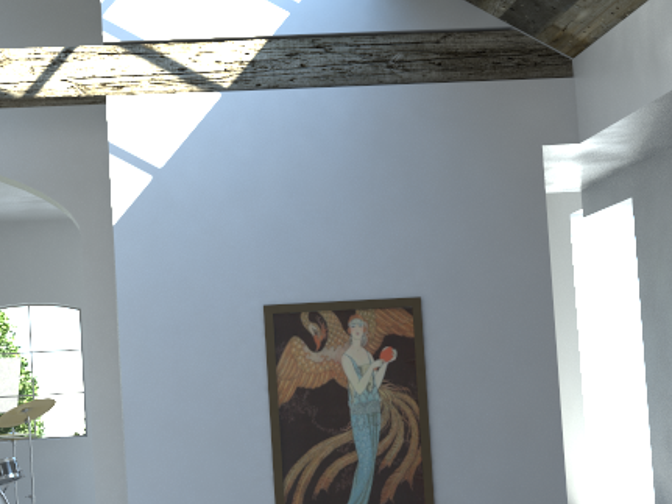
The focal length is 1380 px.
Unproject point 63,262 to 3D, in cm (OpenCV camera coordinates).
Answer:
(-251, 10, 1260)

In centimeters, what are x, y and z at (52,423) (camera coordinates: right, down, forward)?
(-261, 158, 1251)

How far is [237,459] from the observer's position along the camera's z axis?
6265mm

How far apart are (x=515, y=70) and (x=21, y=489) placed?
289 inches

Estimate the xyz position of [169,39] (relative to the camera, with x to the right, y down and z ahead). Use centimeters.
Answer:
(-78, -98, 645)

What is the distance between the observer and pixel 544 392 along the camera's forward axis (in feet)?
21.4

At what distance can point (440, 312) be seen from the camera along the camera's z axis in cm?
650

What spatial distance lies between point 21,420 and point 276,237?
16.8ft

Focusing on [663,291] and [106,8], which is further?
[663,291]

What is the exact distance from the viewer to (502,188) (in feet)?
21.7

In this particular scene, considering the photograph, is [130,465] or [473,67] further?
[473,67]

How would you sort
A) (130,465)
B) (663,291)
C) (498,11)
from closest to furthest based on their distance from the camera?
(130,465)
(498,11)
(663,291)

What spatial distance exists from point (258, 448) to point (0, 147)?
2.43m

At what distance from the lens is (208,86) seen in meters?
6.46

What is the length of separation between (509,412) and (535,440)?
0.18 metres

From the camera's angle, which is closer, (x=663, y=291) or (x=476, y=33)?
(x=476, y=33)

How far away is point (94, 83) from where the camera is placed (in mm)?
6379

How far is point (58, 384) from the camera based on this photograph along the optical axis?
12.6 meters

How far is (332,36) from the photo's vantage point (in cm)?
663

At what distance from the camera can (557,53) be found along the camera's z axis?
6.75m

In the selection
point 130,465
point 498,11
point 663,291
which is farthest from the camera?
point 663,291

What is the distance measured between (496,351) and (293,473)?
111 cm

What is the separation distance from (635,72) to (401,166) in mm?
1152
